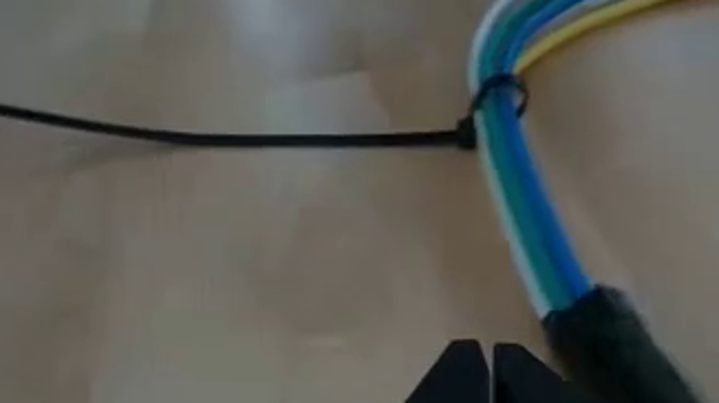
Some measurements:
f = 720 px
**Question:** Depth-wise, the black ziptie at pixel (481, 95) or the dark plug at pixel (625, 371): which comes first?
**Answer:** It's the dark plug.

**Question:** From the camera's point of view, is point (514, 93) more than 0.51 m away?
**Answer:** Nope.

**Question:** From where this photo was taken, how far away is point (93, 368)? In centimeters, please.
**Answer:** Roughly 18.6 cm from the viewpoint.

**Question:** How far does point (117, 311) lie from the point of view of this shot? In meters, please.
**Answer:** I'd say 0.200 m.

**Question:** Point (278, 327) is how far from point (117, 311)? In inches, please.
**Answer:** Around 1.9 in, point to point.

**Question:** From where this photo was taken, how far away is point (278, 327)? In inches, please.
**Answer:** Its depth is about 7.3 in.

